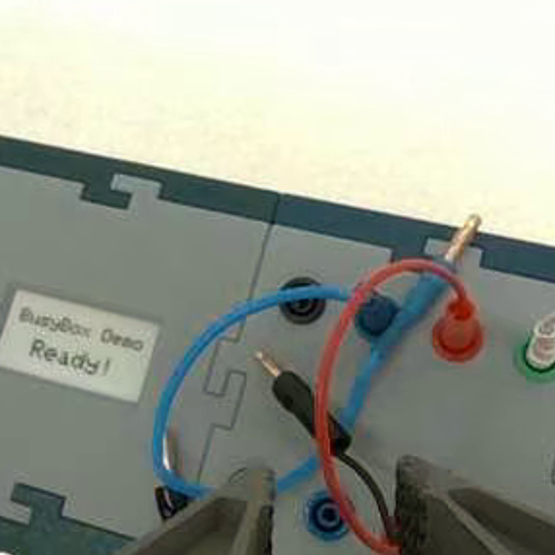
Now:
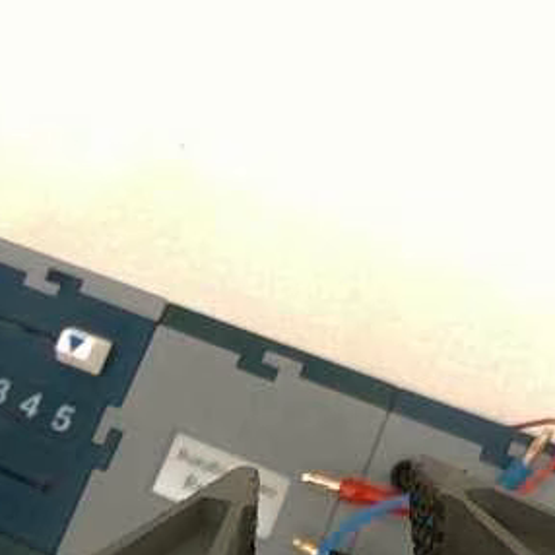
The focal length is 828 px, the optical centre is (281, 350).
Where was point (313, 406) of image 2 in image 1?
[177, 231]
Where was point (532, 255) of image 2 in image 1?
[451, 54]
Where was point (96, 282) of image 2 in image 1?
out of view
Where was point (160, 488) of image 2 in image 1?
[1, 359]
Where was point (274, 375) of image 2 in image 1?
[127, 201]
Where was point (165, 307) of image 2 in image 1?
out of view
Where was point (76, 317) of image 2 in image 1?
out of view
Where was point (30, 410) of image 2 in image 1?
out of view
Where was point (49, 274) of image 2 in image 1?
out of view
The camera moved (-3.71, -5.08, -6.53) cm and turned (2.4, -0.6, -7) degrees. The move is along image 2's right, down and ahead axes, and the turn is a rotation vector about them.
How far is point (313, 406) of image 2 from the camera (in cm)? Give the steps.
In image 1: (177, 231)
Lens distortion: small
Corrected for the turn = (177, 231) rotated by (-2.4, 0.6, 7) degrees = (199, 255)
Shift in y = 255 − 406 = -151 px
Pixels from centre = 255 − 350 = -95 px
Depth = (focal length × move down − pixels from centre × move ahead) / shift = (828 × (-5.08) − (-95) × (-6.53)) / (-151) = (-4206.24 − 620.35) / (-151) = -4826.59 / (-151) = 32.0 cm
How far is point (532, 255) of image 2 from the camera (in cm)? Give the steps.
In image 1: (451, 54)
Lens distortion: small
Corrected for the turn = (451, 54) rotated by (-2.4, 0.6, 7) degrees = (490, 115)
Shift in y = 115 − 255 = -140 px
Pixels from centre = 115 − 350 = -235 px
Depth = (focal length × move down − pixels from centre × move ahead) / shift = (828 × (-5.08) − (-235) × (-6.53)) / (-140) = (-4206.24 − 1534.55) / (-140) = -5740.79 / (-140) = 41.0 cm
